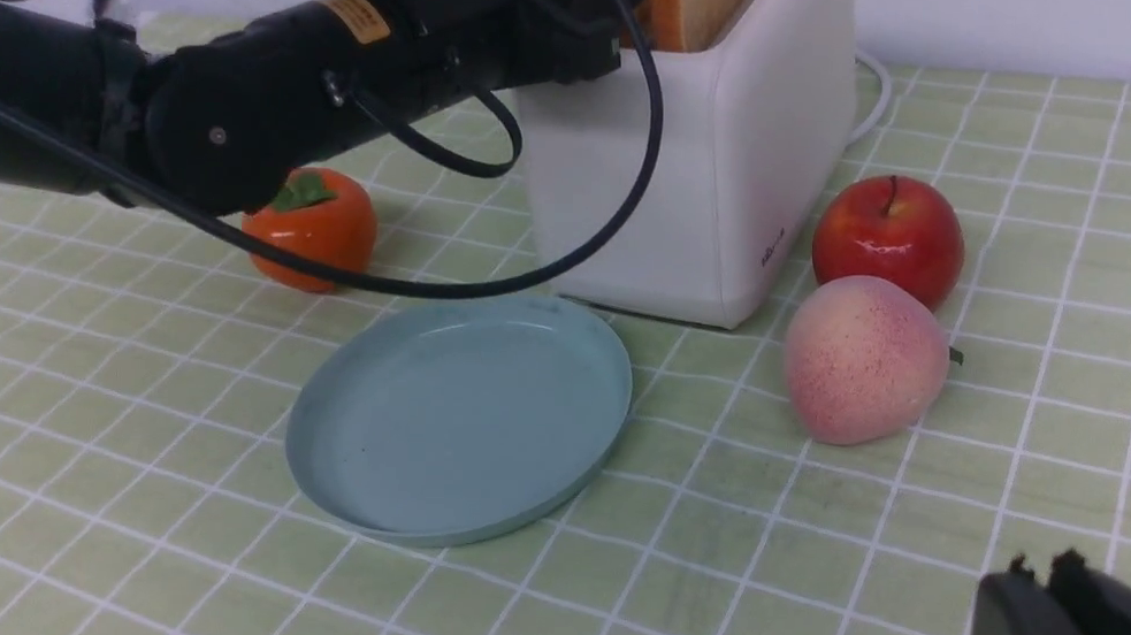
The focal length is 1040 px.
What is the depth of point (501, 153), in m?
0.79
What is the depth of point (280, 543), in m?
0.55
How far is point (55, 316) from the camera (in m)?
0.73
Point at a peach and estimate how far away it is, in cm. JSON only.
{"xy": [868, 353], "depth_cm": 48.4}
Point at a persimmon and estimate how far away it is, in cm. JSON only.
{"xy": [315, 221], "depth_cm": 65.2}
